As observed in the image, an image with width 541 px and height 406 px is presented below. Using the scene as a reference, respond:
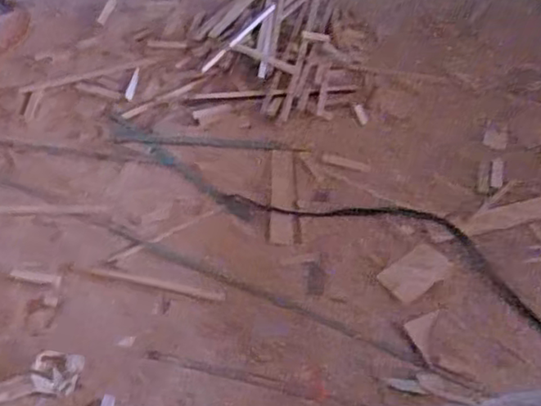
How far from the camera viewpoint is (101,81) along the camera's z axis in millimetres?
1841

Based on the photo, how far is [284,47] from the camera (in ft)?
6.148

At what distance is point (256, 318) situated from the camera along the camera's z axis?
146.6 cm

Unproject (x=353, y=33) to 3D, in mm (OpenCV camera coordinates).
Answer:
(247, -509, 1978)

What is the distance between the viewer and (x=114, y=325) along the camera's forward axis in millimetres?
1444

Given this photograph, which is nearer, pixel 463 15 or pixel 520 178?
pixel 520 178

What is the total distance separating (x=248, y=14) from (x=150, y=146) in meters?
0.500

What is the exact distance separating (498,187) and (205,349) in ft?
2.769

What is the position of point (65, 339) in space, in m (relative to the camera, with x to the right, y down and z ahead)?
(-0.447, 0.298, 1.422)

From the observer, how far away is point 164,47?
6.192 feet

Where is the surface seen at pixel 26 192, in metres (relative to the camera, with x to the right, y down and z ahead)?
(-0.623, -0.026, 1.651)

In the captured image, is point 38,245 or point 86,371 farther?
point 38,245

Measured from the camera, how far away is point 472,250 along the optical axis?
1604 millimetres

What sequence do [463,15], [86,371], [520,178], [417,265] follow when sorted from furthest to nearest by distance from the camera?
[463,15] → [520,178] → [417,265] → [86,371]

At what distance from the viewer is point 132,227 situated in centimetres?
159.4

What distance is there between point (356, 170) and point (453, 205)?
0.255m

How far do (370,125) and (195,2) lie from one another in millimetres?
667

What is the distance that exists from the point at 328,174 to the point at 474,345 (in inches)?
21.36

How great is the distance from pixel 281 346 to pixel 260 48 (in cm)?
87.2

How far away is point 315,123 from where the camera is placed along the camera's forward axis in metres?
1.786

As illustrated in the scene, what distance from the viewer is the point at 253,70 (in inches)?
72.71

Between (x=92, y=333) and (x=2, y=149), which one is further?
(x=2, y=149)

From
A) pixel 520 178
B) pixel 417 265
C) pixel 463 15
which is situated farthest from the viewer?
pixel 463 15
